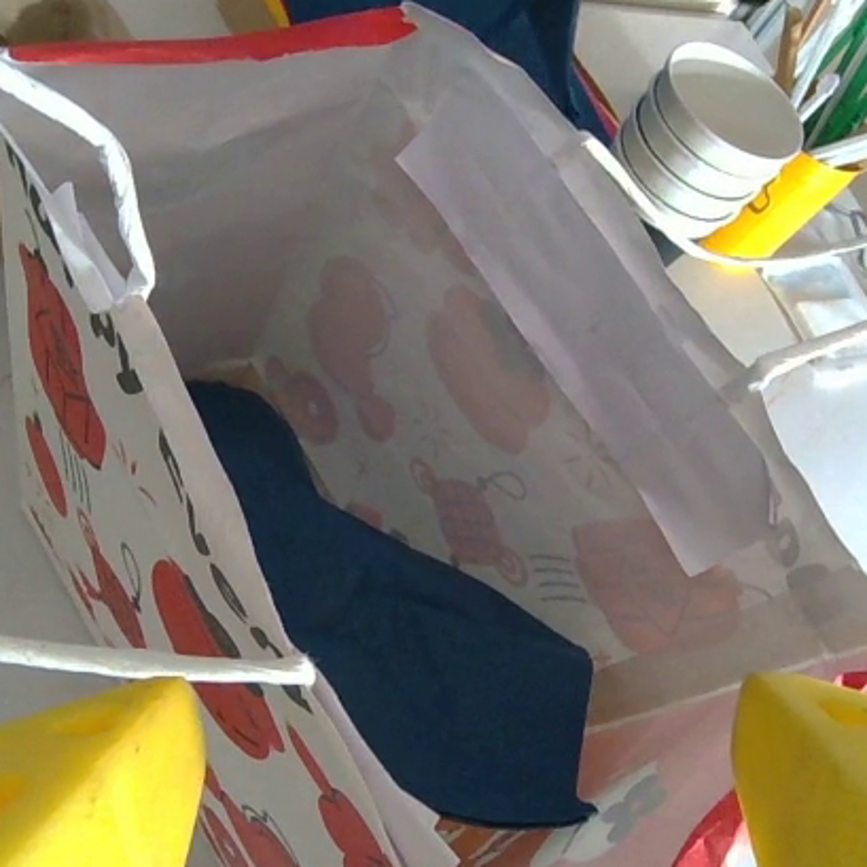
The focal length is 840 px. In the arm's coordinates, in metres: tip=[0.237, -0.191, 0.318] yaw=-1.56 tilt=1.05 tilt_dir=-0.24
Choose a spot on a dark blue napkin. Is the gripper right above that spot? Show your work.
Dark blue napkin: pixel (388, 622)
Spot straight below the gripper: (177, 859)
Gap right in the image: about 0.039 m
Gap up in the image: about 0.059 m
Image right, in the arm's axes = (cos(yaw), sin(yaw)) = (cos(-1.56), sin(-1.56)) = (0.011, -1.000)
Image up, in the arm's axes = (-sin(yaw), cos(yaw)) = (1.000, 0.011)
Move = gap right * image right + gap up * image up = 0.039 * (0.011, -1.000) + 0.059 * (1.000, 0.011) = (0.059, -0.038) m
Goal = tip + move = (0.237, -0.191) + (0.059, -0.038) = (0.296, -0.229) m
Distance to move = sqrt(0.059^2 + (-0.038)^2) = 0.070 m
Lined up (within 0.02 m)? 0.070 >= 0.02, so no
